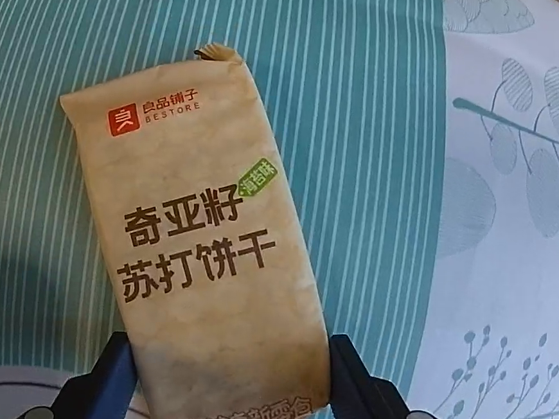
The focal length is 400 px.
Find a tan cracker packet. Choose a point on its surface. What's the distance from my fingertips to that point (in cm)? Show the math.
Where the fingertips would meet: pixel (224, 347), depth ~ 13.1 cm
Tan cracker packet: pixel (193, 209), depth ~ 10.6 cm
Ahead = object depth - fingertip depth = 10.6 - 13.1 = -2.5 cm
Right of the fingertips ~ -0.8 cm
Down from the fingertips ~ -4.4 cm
Total distance = sqrt(ahead**2 + right**2 + down**2) = sqrt((-2.5)**2 + (-0.8)**2 + (-4.4)**2) = 5.1 cm
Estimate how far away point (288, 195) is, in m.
0.11
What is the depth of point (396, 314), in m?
0.13
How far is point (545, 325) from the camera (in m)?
0.13
